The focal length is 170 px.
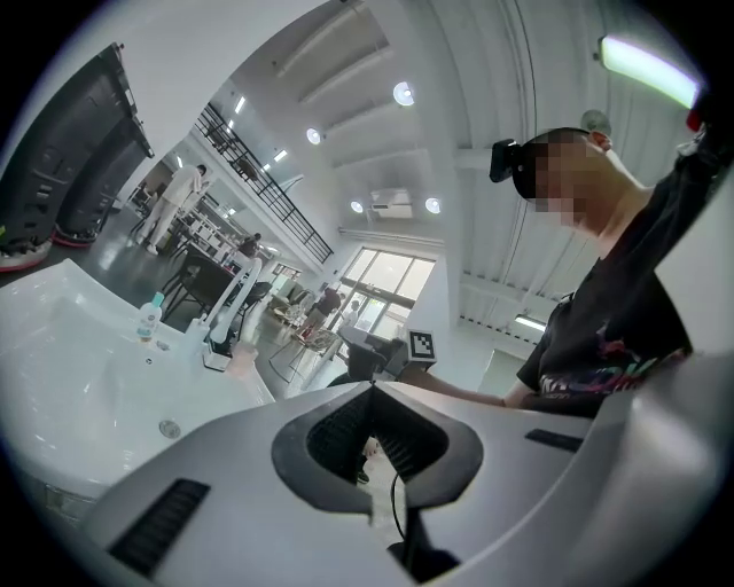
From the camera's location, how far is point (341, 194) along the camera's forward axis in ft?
19.37

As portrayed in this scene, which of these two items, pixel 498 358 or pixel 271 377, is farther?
pixel 498 358

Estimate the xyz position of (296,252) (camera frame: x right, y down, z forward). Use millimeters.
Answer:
(-2480, -1399, 5520)

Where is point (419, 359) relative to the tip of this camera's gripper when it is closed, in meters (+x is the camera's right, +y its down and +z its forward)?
(0.084, 0.069, 0.197)

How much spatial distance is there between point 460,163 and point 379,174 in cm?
409.2

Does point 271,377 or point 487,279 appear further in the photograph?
point 487,279

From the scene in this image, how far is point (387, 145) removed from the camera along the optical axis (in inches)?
143.61

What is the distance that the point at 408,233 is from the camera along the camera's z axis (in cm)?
523.1

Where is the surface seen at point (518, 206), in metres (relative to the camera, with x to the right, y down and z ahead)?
(1.449, -0.851, 1.276)

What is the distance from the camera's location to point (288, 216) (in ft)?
16.54

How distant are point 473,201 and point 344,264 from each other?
5.12 meters

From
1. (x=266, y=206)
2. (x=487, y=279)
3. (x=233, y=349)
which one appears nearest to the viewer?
(x=233, y=349)

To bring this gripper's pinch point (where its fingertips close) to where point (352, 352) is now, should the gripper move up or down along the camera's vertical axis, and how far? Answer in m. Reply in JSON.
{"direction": "down", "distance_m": 0.065}

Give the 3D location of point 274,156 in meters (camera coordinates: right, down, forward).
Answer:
(-2.859, -4.143, 4.012)

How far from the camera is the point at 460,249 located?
1968 millimetres

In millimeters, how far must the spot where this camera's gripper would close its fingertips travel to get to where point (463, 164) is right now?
1738

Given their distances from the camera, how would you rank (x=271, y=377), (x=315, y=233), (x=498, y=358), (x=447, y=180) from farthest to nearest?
1. (x=315, y=233)
2. (x=498, y=358)
3. (x=271, y=377)
4. (x=447, y=180)

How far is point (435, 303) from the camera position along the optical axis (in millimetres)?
4367

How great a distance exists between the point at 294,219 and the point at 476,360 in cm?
654.4

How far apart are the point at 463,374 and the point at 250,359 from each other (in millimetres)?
4093

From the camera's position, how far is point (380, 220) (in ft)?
19.87

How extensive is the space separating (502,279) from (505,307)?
30.41 inches

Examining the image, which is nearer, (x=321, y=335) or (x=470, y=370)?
(x=321, y=335)

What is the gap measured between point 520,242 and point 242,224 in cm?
648.2

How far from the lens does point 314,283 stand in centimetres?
621.2

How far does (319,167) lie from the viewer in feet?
15.80

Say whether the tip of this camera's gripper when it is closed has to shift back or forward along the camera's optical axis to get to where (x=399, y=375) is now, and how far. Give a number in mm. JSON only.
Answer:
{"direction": "forward", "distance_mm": 196}
